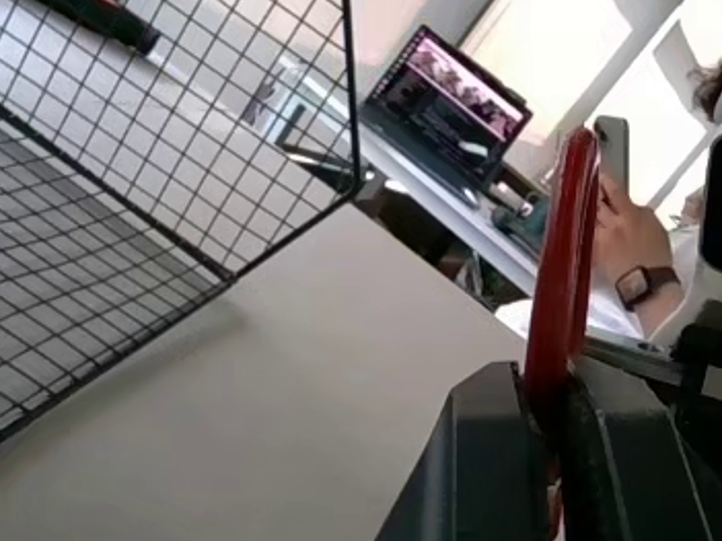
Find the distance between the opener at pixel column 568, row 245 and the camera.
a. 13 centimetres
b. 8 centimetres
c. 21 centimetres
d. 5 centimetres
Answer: b. 8 centimetres
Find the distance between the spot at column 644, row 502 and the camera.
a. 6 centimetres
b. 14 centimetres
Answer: a. 6 centimetres
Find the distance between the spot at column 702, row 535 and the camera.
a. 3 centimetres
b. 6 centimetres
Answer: b. 6 centimetres
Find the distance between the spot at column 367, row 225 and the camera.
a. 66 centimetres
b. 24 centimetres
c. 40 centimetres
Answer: a. 66 centimetres
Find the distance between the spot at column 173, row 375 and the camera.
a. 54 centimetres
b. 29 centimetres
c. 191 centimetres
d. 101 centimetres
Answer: b. 29 centimetres
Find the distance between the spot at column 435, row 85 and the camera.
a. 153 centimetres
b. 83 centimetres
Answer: a. 153 centimetres
